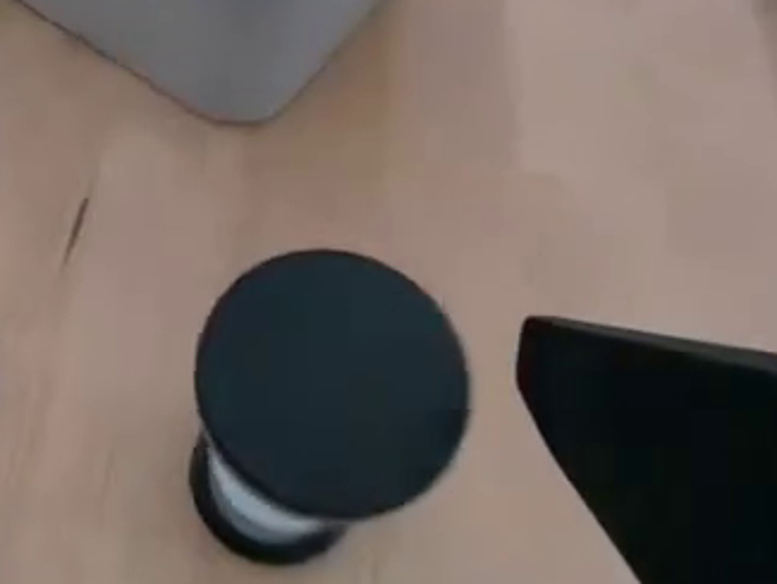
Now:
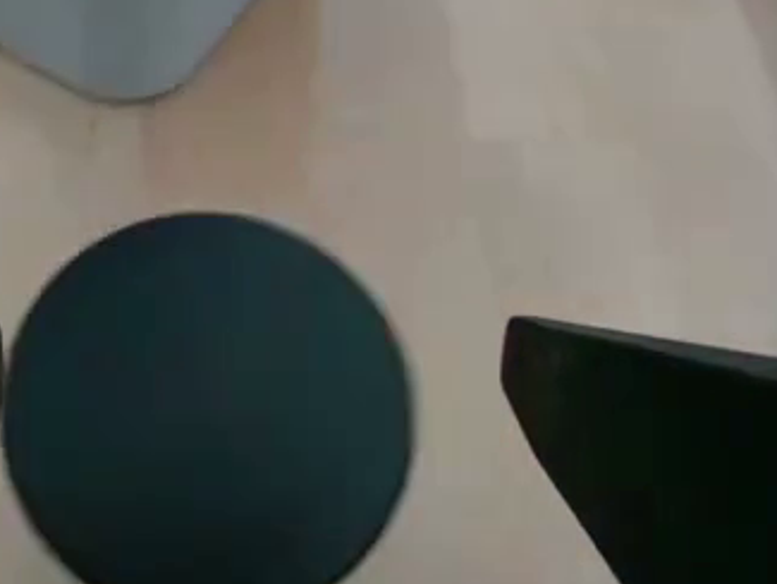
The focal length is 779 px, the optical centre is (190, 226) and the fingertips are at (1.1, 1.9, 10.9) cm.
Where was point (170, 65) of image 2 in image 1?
[274, 97]
